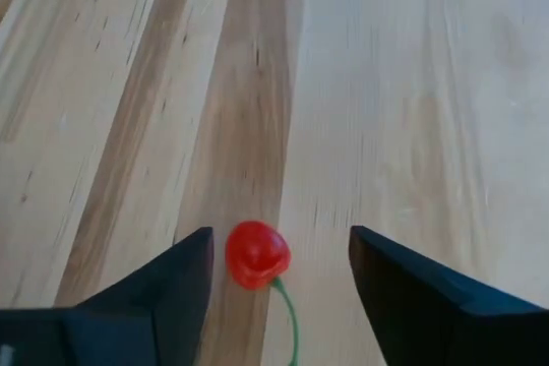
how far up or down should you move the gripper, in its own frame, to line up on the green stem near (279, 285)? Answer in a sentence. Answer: The TCP, moving up or down in the tool frame to center on the green stem near (279, 285), needs to go 2.9 cm down.
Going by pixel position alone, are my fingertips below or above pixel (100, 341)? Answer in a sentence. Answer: In the image, the fingertips are above pixel (100, 341).
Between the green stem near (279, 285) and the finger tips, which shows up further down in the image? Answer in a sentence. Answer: The green stem near (279, 285) is further down in the image.
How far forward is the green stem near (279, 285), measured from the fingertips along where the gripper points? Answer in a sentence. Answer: The green stem near (279, 285) lies ahead of the gripper tips, along the gripper axis, by 1.4 cm.
